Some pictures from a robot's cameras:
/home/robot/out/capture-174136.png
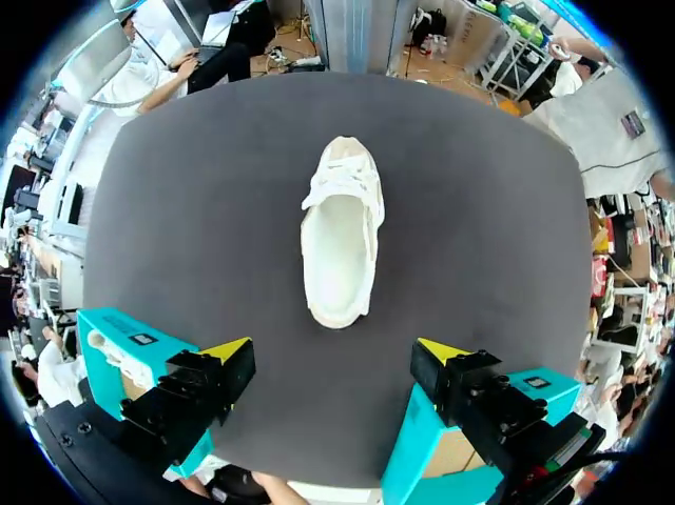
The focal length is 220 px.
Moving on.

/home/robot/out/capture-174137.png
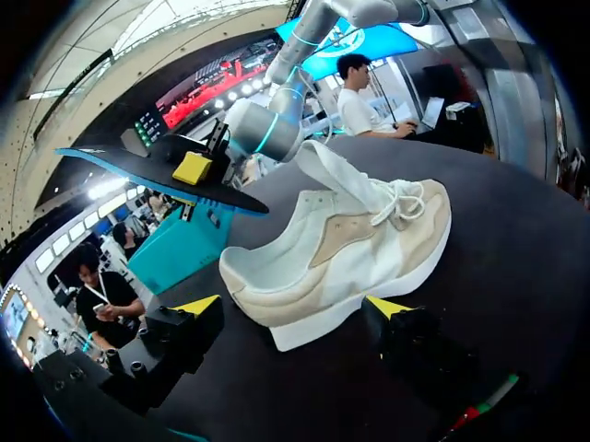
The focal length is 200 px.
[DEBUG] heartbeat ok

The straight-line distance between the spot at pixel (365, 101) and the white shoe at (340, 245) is 1303 millimetres.
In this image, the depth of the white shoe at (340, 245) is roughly 150 millimetres.
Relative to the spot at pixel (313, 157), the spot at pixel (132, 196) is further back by 4587 millimetres.
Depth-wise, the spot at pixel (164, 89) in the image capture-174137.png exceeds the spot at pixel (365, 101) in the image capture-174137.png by 2789 millimetres.
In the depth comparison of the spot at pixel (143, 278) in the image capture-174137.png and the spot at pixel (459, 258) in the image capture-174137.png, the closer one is the spot at pixel (459, 258) in the image capture-174137.png.
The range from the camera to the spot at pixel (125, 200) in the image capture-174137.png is 4627 millimetres.
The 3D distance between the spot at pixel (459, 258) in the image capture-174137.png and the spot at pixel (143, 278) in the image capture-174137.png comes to 706 millimetres.
